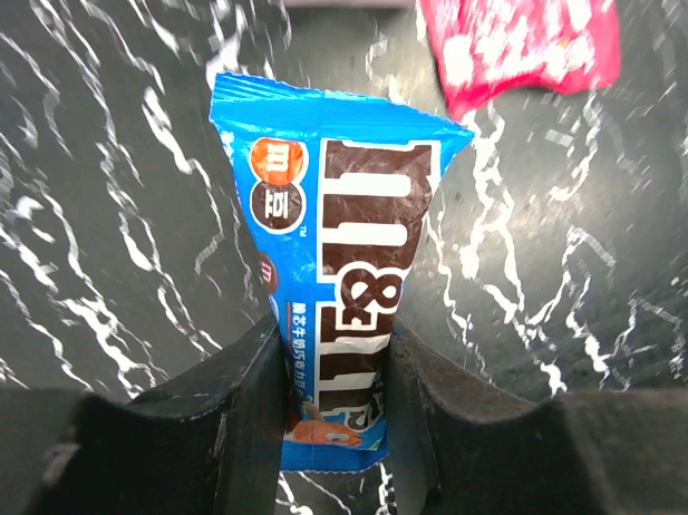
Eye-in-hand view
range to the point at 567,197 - 0.288 m
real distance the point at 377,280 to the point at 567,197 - 0.236 m
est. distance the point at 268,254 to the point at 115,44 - 0.243 m
